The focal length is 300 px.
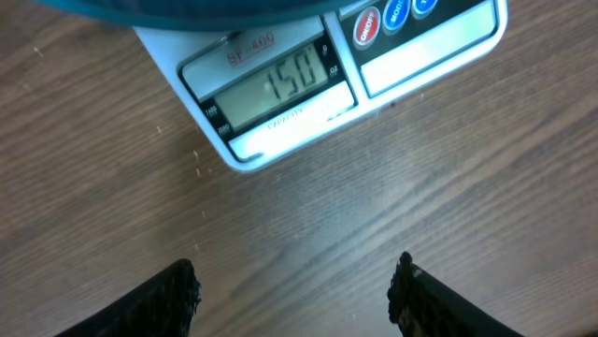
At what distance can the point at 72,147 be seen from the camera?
163 mm

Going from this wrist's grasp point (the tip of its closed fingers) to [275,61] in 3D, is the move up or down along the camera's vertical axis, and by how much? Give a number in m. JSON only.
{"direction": "up", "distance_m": 0.083}

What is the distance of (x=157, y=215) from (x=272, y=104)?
0.100 meters

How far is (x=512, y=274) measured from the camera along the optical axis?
22.1 cm

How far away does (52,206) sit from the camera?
0.574 feet

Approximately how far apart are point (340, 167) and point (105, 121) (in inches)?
5.16

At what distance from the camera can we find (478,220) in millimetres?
201

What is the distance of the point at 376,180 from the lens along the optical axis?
0.184 metres

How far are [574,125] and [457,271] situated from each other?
0.118m

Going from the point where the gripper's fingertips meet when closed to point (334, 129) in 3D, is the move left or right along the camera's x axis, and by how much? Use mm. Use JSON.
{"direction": "right", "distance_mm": 20}

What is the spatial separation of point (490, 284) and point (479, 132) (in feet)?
0.395

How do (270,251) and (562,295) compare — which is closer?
(270,251)

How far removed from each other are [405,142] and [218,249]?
0.134m

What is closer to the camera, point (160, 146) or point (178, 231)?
point (160, 146)

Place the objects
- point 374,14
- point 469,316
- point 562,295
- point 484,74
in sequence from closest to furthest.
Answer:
point 469,316, point 374,14, point 484,74, point 562,295

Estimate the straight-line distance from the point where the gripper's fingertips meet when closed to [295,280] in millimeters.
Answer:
121

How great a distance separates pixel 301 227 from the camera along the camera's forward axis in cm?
19.3

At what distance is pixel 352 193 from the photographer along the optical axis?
18.6 cm

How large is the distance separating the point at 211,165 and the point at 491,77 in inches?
6.45

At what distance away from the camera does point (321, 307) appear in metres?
0.220

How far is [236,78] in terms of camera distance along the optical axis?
138mm

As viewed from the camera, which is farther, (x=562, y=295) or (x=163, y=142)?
(x=562, y=295)

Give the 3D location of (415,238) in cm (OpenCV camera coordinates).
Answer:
(7.7, 4.6, 20.3)

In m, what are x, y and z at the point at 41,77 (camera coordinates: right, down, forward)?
(-0.129, -0.046, 0.149)

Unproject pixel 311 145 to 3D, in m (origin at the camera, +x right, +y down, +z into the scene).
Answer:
(0.006, -0.014, 0.173)

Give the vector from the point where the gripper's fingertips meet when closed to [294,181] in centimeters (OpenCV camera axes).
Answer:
(-0.3, -2.7, 8.5)

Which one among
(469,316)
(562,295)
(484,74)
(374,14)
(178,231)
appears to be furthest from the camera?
(562,295)
